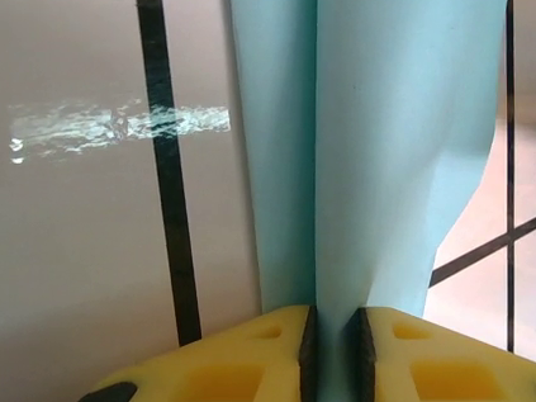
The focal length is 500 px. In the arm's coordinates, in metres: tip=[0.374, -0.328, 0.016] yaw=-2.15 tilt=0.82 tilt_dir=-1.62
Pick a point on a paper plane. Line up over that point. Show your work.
Paper plane: at (409, 67)
Going straight down, the gripper lands at: (338, 328)
Gap right in the image ≈ 0.017 m
Gap up in the image ≈ 0.049 m
Image right, in the arm's axes = (cos(yaw), sin(yaw)) = (cos(-2.15), sin(-2.15)) = (-0.547, -0.837)
Image up, in the arm's axes = (-sin(yaw), cos(yaw)) = (0.837, -0.547)
Move = gap right × image right + gap up × image up = 0.017 × (-0.547, -0.837) + 0.049 × (0.837, -0.547) = (0.032, -0.041) m
New position = tip + move = (0.374, -0.328) + (0.032, -0.041) = (0.406, -0.369) m
Length of the move = √(0.032² + (-0.041)²) = 0.052 m
Lined up before the move (within 0.02 m)? 0.052 ≥ 0.02, so no
